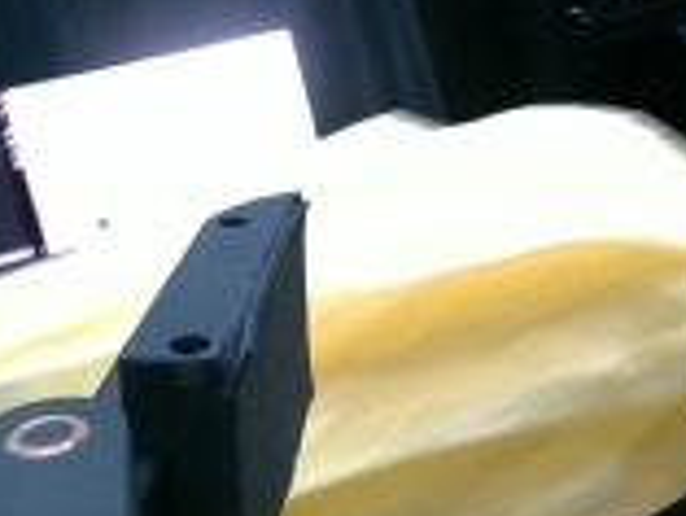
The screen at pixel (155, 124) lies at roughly 1971 millimetres from the camera.
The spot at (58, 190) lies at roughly 1884 millimetres from the camera.
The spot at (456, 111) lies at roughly 1536 millimetres from the camera.
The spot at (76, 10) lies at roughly 2145 millimetres from the camera.
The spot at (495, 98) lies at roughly 1572 millimetres from the camera.
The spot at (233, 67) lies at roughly 2040 millimetres from the camera.
